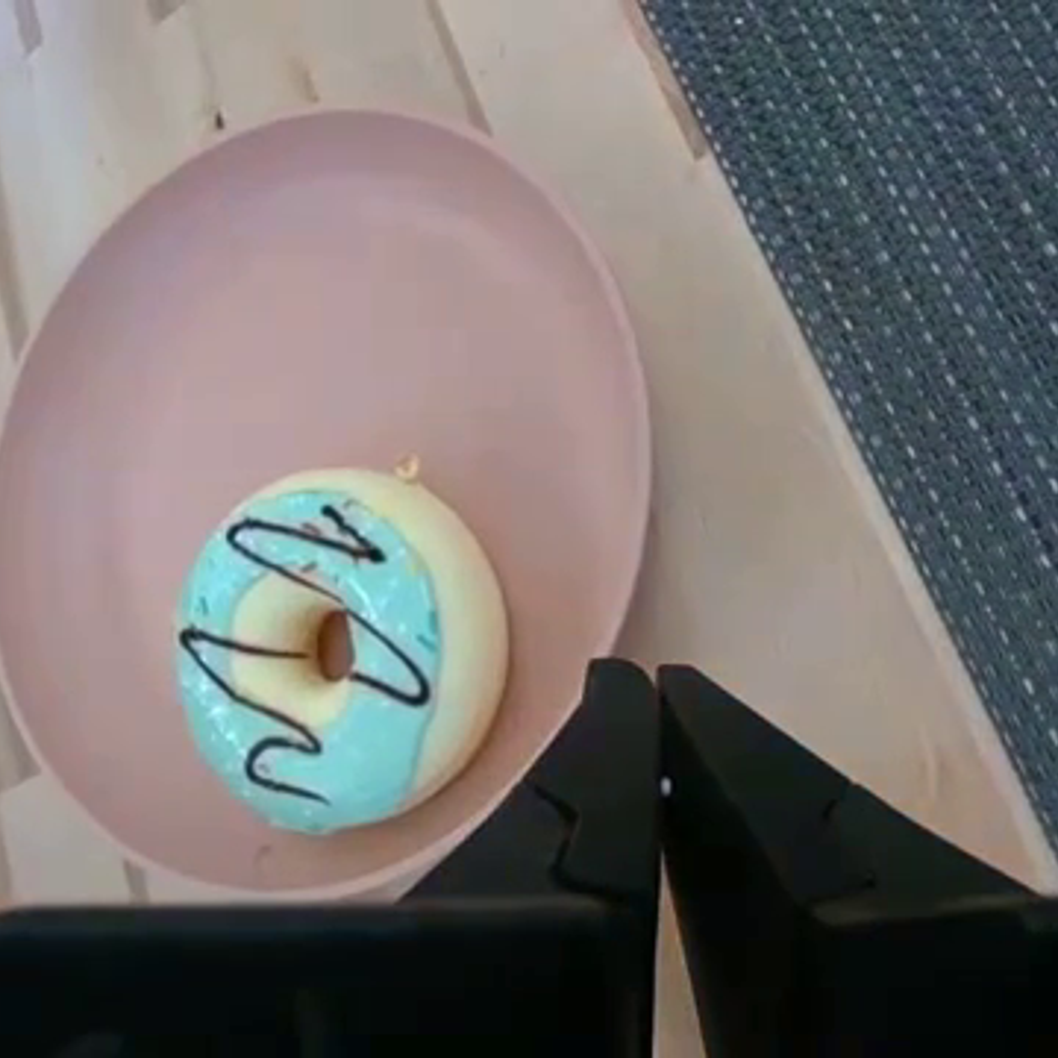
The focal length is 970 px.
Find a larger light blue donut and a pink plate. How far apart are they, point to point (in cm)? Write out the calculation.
Larger light blue donut: at (327, 780), depth ≈ 20.7 cm
Pink plate: at (339, 307), depth ≈ 25.7 cm
Offset across the image ≈ 11.4 cm
Depth offset = 25.7 − 20.7 = 5.0 cm
Total distance = √(offset across the image² + depth offset²) = √(11.4² + 5.0²) = 12.4 cm
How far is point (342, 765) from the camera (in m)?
0.206
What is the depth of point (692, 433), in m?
0.221
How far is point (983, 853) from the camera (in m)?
0.188
